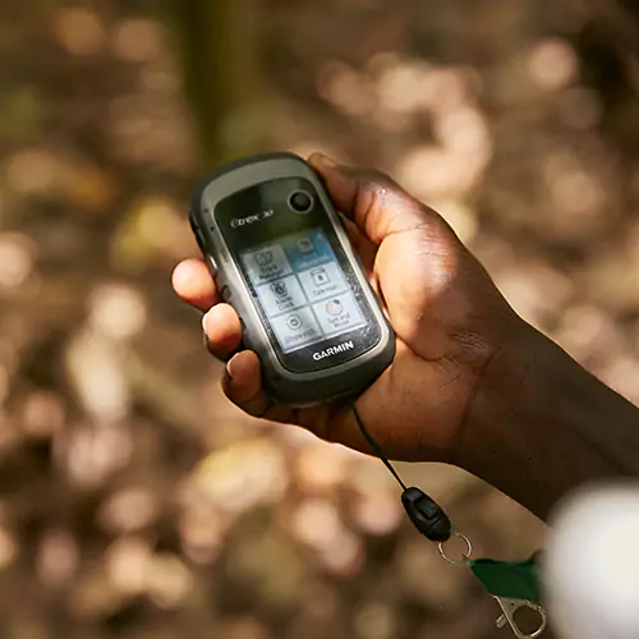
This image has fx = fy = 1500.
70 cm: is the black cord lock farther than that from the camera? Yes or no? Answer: no
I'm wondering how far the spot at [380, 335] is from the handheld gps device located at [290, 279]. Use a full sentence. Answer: The direct distance between the handheld gps device located at [290, 279] and the spot at [380, 335] works out to 4.4 cm.
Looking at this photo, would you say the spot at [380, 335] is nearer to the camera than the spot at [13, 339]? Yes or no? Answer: yes
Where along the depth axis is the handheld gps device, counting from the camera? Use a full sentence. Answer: Along the camera's viewing axis, the handheld gps device is 59.1 cm out.
